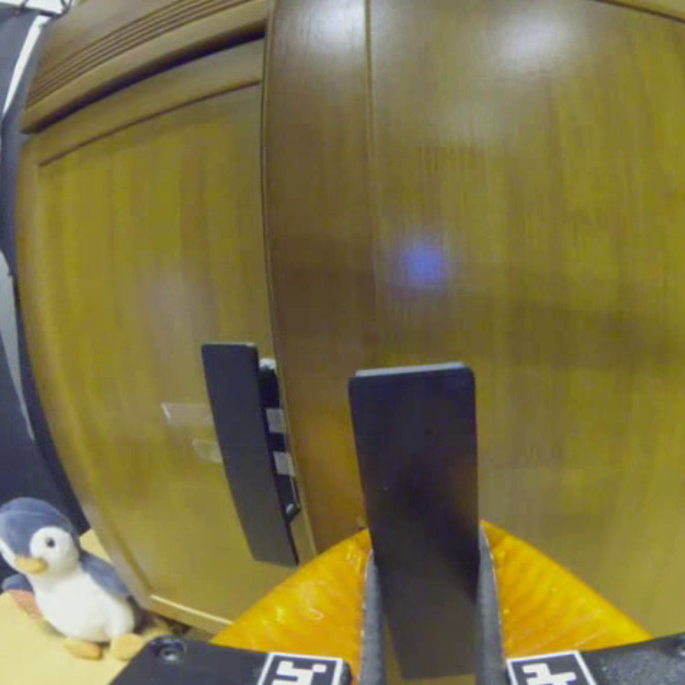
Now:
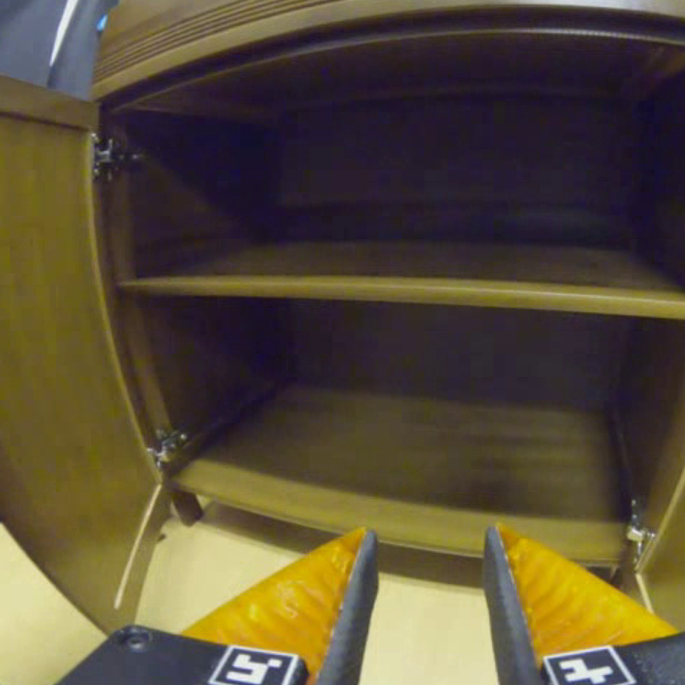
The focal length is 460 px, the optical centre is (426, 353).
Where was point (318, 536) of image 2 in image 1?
hidden
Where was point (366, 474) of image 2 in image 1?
hidden
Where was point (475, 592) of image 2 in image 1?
hidden
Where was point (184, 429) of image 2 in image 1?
hidden
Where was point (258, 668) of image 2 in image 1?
on the gripper
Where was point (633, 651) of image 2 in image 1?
on the gripper
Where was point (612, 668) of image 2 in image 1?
on the gripper
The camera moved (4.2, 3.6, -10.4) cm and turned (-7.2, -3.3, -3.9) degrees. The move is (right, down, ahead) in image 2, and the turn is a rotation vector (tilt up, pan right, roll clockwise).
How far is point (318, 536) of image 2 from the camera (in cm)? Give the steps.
Same point in image 1: hidden, so can't triangulate
Depth by eye ≈ 57.0 cm
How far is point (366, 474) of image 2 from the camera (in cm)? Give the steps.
Same point in image 1: hidden, so can't triangulate
Depth by eye ≈ 54.9 cm
